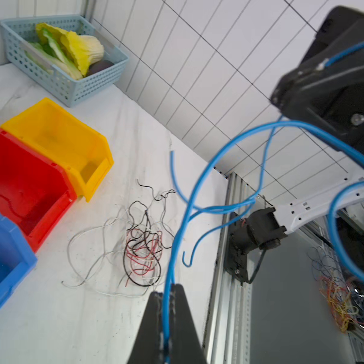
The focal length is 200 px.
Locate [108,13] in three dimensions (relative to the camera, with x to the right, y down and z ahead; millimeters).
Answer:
(-232, -496, 618)

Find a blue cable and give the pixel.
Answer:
(215, 157)

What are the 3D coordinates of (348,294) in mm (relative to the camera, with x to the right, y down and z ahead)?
(590, 382, 826)

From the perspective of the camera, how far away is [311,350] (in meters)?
0.59

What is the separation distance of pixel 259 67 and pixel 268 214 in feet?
1.26

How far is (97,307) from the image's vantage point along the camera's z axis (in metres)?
0.32

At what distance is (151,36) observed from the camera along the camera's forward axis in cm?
62.9

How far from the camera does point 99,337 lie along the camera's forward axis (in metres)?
0.30

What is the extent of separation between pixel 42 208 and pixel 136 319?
250mm

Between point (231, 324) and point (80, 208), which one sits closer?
point (80, 208)

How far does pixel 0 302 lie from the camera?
0.24m

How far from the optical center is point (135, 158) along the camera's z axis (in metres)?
0.56

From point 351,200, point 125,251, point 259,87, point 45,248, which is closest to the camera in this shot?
point 45,248

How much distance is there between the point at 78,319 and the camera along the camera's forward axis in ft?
0.98

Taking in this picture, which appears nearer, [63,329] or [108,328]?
[63,329]

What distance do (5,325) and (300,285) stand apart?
77.8 centimetres

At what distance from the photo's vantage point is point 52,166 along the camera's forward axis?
12.28 inches

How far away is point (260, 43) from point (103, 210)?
22.73 inches
